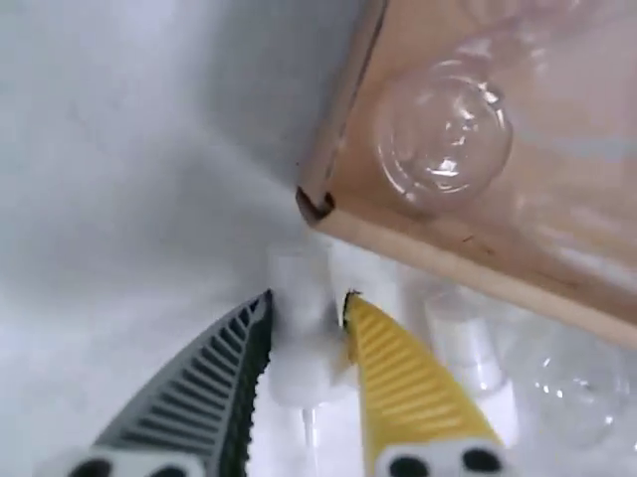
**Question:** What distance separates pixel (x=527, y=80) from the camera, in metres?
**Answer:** The depth is 0.127 m.

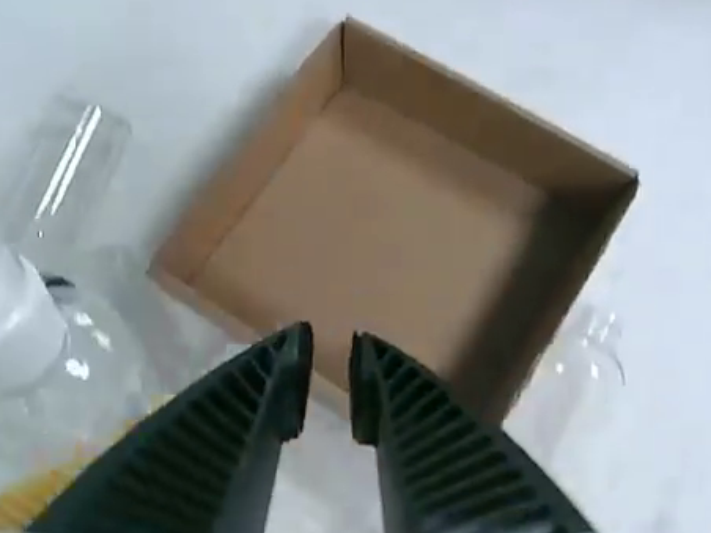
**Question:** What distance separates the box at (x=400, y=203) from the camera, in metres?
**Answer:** The depth is 0.364 m.

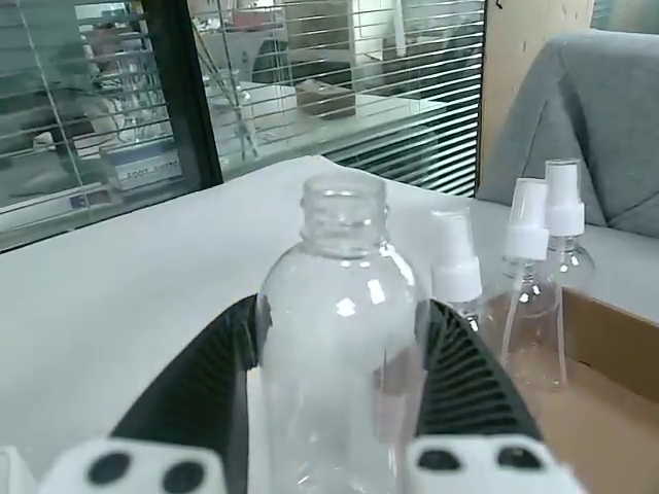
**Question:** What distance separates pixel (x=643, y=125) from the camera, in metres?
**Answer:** The depth is 0.398 m.

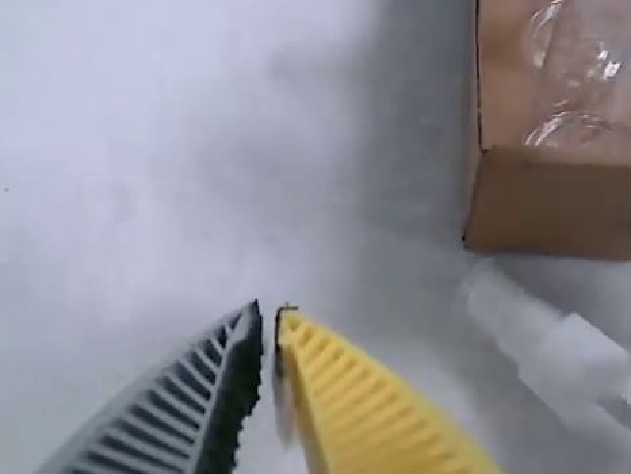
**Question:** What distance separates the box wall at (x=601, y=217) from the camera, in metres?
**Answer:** The depth is 0.145 m.

